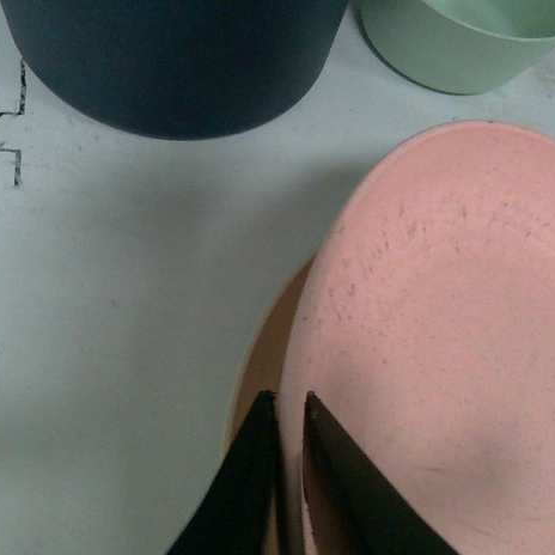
Would a move to the left bring the gripper in line with the pink plate at column 453, row 334? Reply YES or NO.
NO.
Relative to where the hand is now, is the green bowl at column 456, row 47 left or right?
Right.
Going 2 centimetres along the direction the fingers point: short of the pink plate at column 453, row 334 still? Reply YES or NO.
YES.
remaining gripper advance to the green bowl at column 456, row 47 (cm)?
Approximately 17.7 centimetres.
